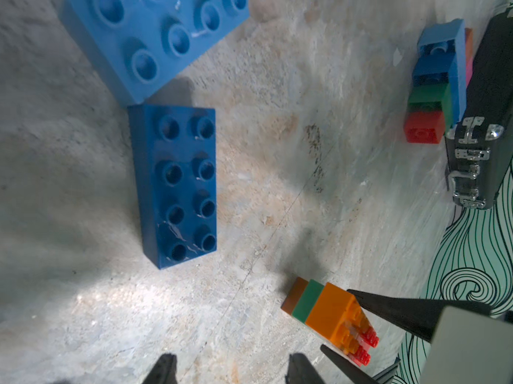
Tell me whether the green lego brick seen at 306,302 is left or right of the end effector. Right.
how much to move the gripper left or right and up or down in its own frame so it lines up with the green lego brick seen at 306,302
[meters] Right 0.056 m, then down 0.047 m.
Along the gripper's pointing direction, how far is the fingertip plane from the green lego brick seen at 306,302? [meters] Around 0.078 m.
